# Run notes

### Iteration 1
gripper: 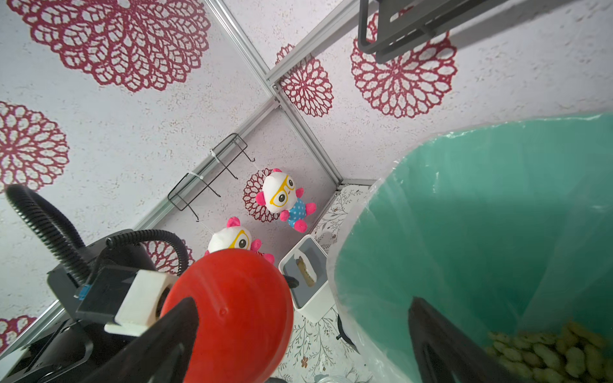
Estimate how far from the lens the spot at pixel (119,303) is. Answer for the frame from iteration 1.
approx. 13.8 cm
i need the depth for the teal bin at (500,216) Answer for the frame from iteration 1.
approx. 24.3 cm

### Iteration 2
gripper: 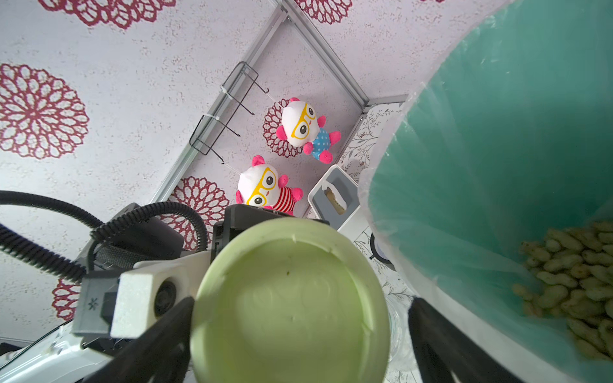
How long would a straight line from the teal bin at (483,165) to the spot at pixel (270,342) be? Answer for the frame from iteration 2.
approx. 25.2 cm
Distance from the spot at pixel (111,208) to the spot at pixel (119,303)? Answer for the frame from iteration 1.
approx. 51.6 cm
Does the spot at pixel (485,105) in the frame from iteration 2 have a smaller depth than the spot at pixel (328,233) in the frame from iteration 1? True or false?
true
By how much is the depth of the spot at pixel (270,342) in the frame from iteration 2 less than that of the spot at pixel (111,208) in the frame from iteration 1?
43.2 cm
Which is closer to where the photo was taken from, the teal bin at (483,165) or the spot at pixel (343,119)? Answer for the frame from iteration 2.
the teal bin at (483,165)
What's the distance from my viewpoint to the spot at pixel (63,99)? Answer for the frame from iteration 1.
approx. 45.7 cm
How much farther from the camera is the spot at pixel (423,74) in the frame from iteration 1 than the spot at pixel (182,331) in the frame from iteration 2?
32.5 cm
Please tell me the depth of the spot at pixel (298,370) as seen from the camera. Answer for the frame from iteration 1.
approx. 44.1 cm
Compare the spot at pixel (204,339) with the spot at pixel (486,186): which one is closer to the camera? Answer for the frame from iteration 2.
the spot at pixel (204,339)
